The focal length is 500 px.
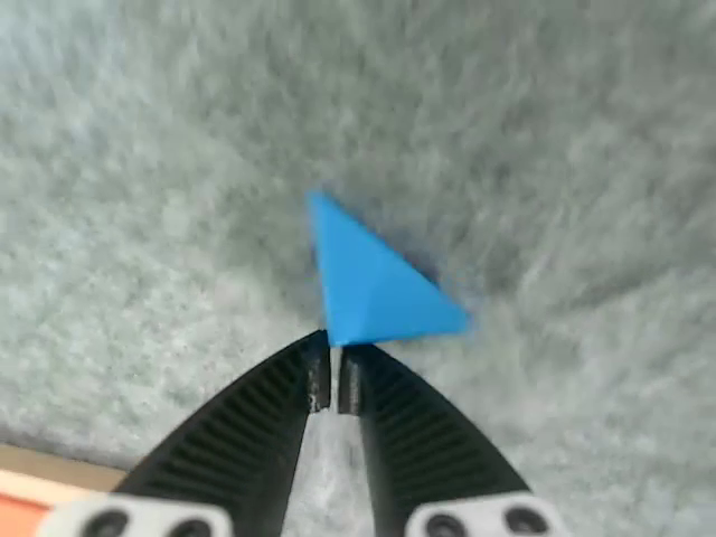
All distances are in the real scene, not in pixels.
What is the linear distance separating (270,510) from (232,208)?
6.7cm

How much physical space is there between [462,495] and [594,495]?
0.07 m

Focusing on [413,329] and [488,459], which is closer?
[488,459]

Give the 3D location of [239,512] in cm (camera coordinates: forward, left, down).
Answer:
(7.7, 2.0, 3.7)

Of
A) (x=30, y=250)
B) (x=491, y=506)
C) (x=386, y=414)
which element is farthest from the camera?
(x=30, y=250)

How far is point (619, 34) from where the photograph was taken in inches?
3.76

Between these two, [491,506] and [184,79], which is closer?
[491,506]

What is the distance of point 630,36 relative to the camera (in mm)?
95

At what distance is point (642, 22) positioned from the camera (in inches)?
3.71

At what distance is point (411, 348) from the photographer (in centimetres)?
12.5

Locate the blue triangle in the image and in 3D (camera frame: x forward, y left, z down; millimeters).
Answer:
[375,285], at (113, -1, 4)

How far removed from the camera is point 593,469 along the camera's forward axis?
0.13 m

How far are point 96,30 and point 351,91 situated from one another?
5.7cm

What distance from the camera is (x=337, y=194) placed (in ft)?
0.38

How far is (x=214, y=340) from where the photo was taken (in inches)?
5.23

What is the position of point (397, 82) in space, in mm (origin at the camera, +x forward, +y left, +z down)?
(104, -6, -39)

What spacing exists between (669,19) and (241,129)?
88mm

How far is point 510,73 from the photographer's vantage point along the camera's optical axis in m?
0.10
